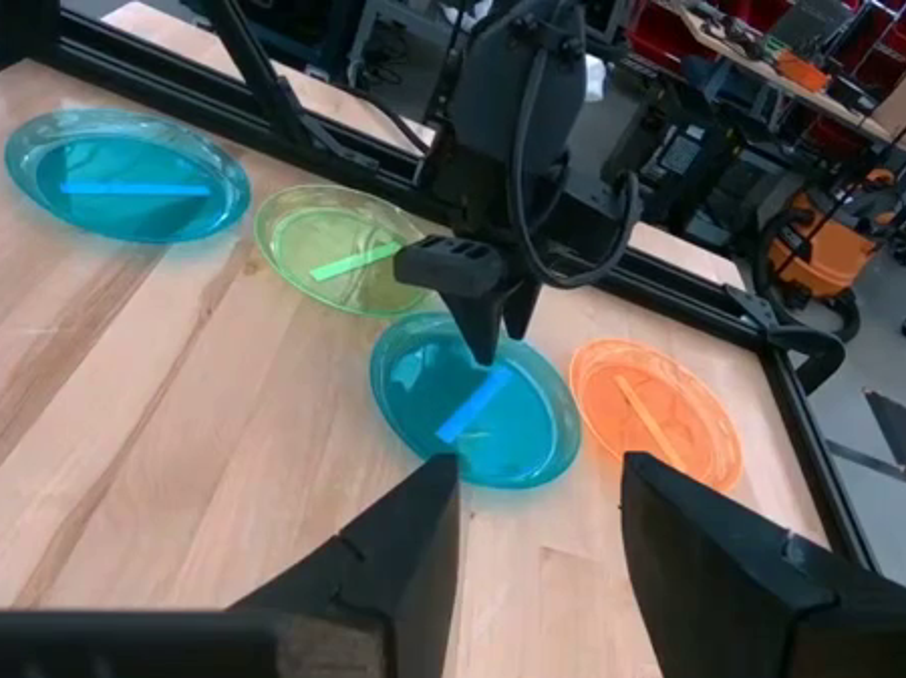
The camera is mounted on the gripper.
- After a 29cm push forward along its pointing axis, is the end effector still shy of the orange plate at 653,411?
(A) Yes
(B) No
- (A) Yes
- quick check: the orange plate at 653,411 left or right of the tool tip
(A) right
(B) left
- (A) right
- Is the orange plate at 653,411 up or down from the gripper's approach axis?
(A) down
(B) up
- (A) down
